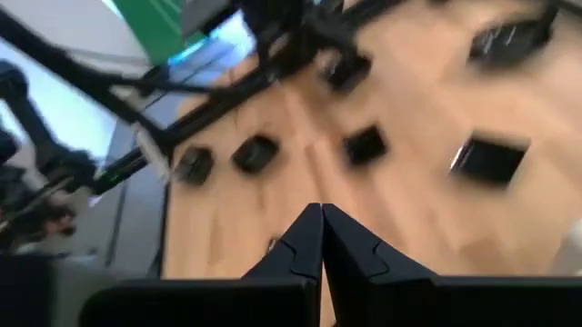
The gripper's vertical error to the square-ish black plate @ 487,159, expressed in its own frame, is 6 centimeters down.
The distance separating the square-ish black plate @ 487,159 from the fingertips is 31 centimeters.
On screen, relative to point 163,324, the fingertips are higher.
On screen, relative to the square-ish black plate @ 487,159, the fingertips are lower.
